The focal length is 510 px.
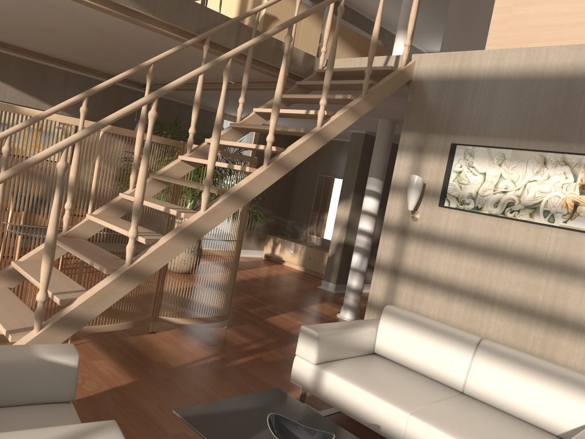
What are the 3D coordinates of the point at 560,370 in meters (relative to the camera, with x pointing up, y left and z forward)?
(-0.84, -1.50, 2.83)

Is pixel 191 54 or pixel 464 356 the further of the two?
pixel 191 54

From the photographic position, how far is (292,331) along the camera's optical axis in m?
5.15

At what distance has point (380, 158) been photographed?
232 inches

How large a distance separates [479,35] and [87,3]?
6152 millimetres

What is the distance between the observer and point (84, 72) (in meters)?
6.64

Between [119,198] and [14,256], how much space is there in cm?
79

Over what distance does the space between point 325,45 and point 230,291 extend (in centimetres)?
247

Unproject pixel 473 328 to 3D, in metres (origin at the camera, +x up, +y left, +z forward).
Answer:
(-0.78, -1.30, 3.63)

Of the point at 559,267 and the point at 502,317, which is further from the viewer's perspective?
the point at 502,317

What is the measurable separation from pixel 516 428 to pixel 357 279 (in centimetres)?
332

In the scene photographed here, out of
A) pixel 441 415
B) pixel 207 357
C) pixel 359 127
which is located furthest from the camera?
pixel 359 127

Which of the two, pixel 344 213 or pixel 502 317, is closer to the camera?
pixel 502 317

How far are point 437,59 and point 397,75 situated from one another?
1.11ft

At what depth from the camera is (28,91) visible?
6333 mm

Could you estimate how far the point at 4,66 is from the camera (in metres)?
6.11

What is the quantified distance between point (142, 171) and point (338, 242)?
508 cm

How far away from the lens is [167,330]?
4.47 meters

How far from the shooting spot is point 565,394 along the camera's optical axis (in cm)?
275

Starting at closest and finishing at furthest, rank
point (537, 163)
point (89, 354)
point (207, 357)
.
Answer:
point (537, 163) < point (89, 354) < point (207, 357)

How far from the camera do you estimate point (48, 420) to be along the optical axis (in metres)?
1.97

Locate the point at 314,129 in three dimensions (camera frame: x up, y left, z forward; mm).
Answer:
(634, -155, 3570)

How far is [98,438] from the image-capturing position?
62.7 inches
